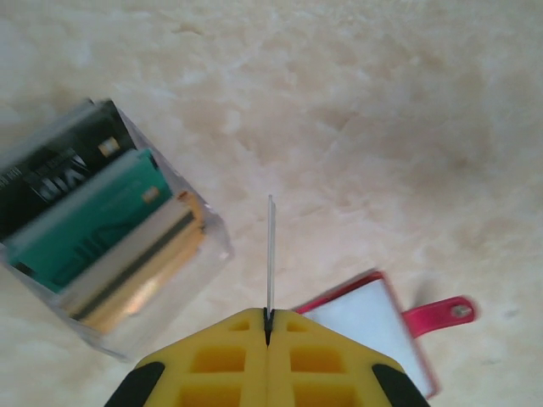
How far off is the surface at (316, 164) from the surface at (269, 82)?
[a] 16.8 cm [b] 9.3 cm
[b] 9.3 cm
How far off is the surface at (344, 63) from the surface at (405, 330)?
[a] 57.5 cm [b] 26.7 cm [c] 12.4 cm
[b] 26.7 cm
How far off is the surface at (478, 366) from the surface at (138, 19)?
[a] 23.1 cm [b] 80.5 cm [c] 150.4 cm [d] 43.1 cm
[d] 43.1 cm
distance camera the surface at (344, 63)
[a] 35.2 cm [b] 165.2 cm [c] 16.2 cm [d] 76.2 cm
[a] 35.2 cm
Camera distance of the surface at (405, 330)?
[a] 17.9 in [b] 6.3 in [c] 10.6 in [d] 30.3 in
[c] 10.6 in
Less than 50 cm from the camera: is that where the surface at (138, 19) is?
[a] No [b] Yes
[b] Yes
